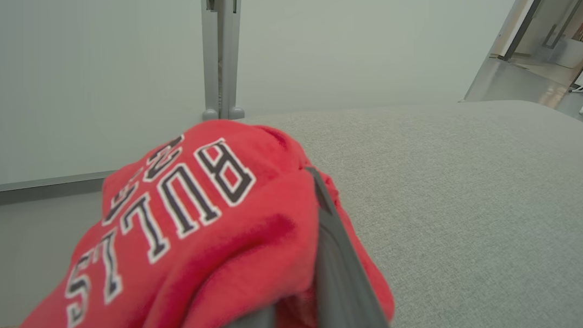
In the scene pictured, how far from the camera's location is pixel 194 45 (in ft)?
1.997

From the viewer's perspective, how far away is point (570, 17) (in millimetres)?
2970

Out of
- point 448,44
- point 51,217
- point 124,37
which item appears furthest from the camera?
point 448,44

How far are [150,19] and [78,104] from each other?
25.3 cm

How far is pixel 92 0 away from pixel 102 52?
0.313ft

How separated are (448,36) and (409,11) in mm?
207

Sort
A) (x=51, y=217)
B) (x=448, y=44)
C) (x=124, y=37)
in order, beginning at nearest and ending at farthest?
(x=124, y=37), (x=51, y=217), (x=448, y=44)

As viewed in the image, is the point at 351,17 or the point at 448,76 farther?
the point at 448,76

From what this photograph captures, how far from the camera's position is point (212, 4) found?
1.894ft

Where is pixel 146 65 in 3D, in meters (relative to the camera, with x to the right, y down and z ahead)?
(-0.327, -0.223, 0.590)

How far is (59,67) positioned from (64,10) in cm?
11.2

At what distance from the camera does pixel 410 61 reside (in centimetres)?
87.3

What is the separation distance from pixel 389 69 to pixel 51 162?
0.979m

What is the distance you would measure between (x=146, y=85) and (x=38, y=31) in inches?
8.25

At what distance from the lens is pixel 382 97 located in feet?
2.998

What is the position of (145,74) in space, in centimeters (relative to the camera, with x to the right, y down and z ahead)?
(-33.3, -20.6, 59.9)

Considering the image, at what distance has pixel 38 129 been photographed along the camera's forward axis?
1.866 ft

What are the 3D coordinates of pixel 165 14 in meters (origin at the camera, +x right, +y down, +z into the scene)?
(-0.266, -0.314, 0.553)

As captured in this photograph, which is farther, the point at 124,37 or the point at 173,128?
the point at 173,128

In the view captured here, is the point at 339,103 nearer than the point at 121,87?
No

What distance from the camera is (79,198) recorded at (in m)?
0.713

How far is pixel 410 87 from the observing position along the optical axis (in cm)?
94.2

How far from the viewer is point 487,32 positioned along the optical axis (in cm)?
92.9
